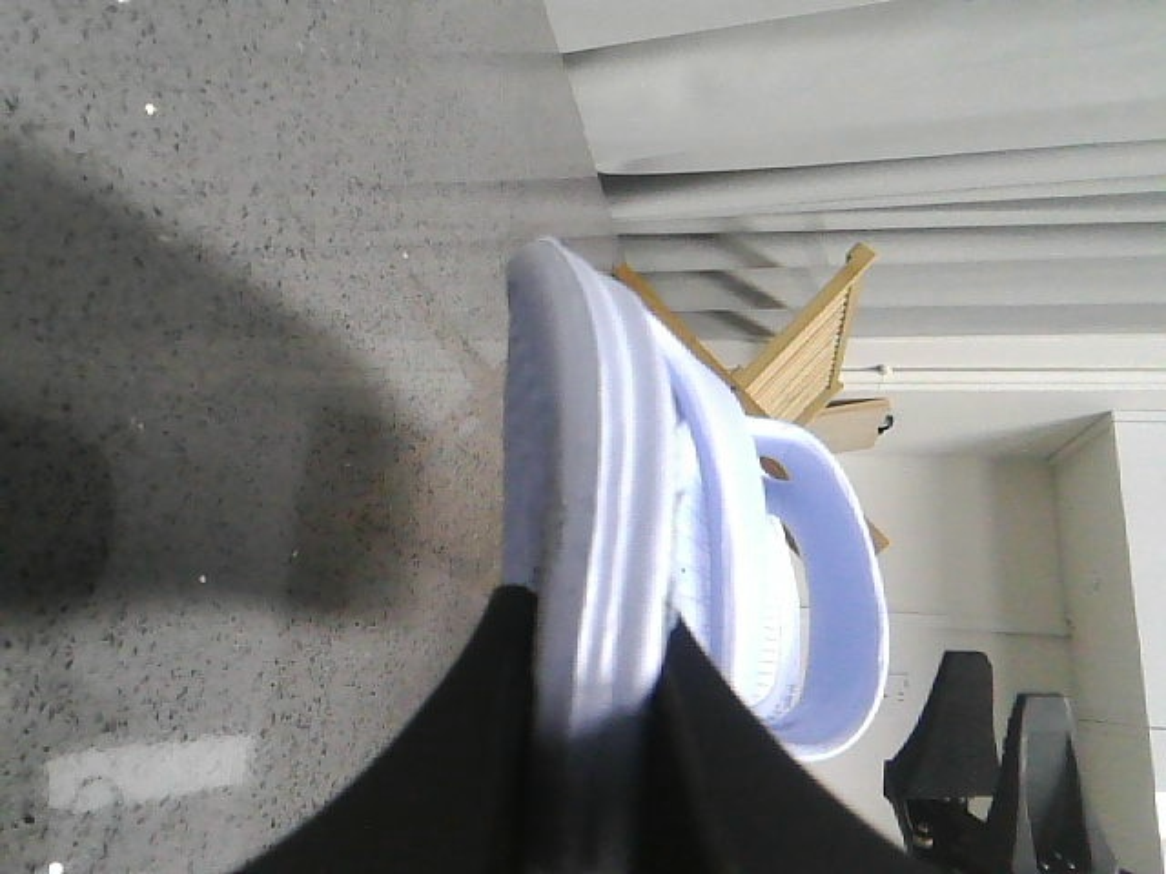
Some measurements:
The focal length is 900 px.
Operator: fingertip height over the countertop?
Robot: 6 in
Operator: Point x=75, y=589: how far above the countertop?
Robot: 0 in
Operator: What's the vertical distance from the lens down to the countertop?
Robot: 6 in
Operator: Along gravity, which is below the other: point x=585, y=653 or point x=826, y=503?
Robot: Point x=585, y=653
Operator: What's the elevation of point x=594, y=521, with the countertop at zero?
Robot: 6 in
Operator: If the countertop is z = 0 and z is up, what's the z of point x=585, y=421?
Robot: 6 in
